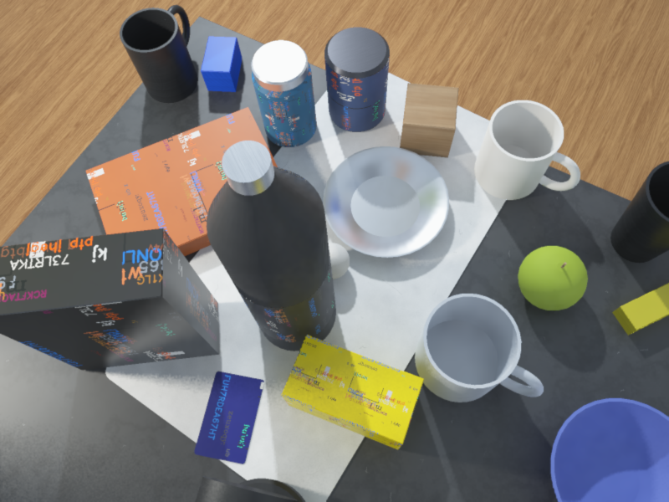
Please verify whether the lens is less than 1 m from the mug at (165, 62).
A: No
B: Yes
B: Yes
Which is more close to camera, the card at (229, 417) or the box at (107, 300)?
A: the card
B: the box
B: the box
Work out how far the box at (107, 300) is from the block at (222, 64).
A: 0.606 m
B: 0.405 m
B: 0.405 m
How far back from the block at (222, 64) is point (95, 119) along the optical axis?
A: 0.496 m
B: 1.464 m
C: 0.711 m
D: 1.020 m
D: 1.020 m
